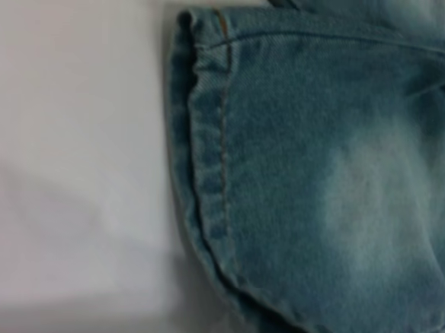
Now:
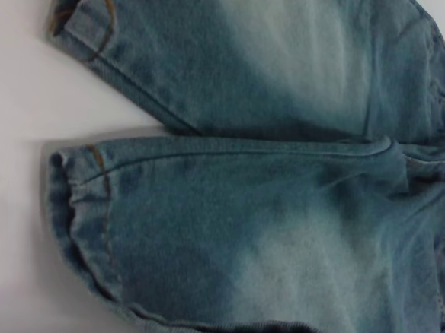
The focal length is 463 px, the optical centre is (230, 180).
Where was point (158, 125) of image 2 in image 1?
[266, 5]
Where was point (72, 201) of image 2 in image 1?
[196, 67]
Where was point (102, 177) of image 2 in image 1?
[226, 46]
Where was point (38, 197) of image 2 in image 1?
[164, 59]
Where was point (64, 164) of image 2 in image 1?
[193, 25]
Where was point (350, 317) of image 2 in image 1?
[425, 231]
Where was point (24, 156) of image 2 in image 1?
[152, 15]
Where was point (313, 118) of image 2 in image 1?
[402, 25]
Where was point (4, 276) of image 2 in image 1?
[136, 132]
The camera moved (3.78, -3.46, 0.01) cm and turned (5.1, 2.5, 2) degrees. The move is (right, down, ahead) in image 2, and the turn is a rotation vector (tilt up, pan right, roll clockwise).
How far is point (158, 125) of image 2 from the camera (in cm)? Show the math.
Same point in image 1: (266, 5)
Lens distortion: small
Corrected for the turn = (266, 5) rotated by (-5.1, -2.5, -2) degrees = (240, 50)
Disparity in x = 240 - 158 = 82 px
Pixels from centre = 240 - 230 = 10 px
Depth = (focal length * move right - pixels from centre * move ahead) / disparity = (463 * 3.78 - 10 * 0.01) / 82 = (1750.14 - 0.1) / 82 = 1750.04 / 82 = 21.3 cm
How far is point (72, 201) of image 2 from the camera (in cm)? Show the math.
Same point in image 1: (196, 67)
Lens distortion: small
Corrected for the turn = (196, 67) rotated by (-5.1, -2.5, -2) degrees = (173, 111)
Disparity in x = 173 - 72 = 101 px
Pixels from centre = 173 - 230 = -57 px
Depth = (focal length * move right - pixels from centre * move ahead) / disparity = (463 * 3.78 - (-57) * 0.01) / 101 = (1750.14 - (-0.57)) / 101 = 1750.71 / 101 = 17.3 cm
